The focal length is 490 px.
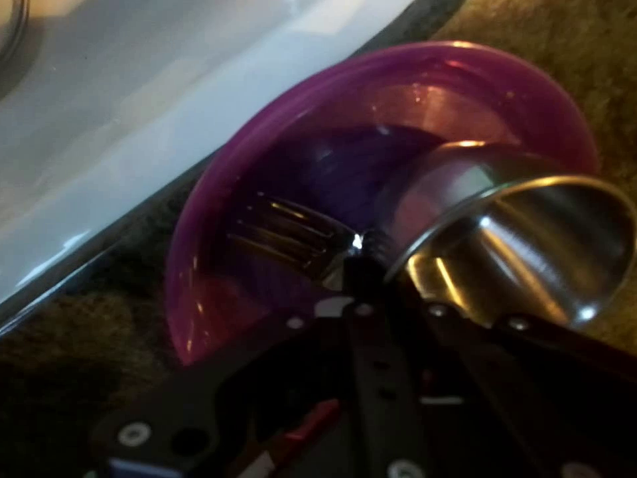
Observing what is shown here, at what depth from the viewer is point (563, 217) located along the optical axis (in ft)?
0.593

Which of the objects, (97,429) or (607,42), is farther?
(607,42)

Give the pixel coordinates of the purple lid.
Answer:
(464, 100)

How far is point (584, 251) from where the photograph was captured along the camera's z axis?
182 mm

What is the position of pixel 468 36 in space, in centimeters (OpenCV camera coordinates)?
(5.8, -7.9, 19.4)

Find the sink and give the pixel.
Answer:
[120, 126]

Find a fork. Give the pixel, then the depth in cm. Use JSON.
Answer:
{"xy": [295, 232], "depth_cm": 19.3}

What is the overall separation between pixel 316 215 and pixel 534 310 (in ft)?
0.292

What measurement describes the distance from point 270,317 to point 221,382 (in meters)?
0.029

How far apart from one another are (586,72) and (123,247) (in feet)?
0.674

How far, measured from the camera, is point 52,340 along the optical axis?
0.639ft

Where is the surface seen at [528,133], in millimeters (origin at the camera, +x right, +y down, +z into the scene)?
(85, -43, 206)

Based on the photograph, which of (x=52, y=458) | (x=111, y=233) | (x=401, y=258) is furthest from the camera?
(x=52, y=458)

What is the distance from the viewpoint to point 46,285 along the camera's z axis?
0.189 meters

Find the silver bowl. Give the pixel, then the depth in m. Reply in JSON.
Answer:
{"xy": [517, 236], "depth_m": 0.191}

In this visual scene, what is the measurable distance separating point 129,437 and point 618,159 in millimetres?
243

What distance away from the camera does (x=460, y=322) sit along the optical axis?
127 mm

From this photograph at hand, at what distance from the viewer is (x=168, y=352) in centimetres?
21.2

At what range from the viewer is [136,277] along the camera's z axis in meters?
0.193

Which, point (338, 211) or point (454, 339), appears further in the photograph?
point (338, 211)

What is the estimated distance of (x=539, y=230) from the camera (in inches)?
7.35
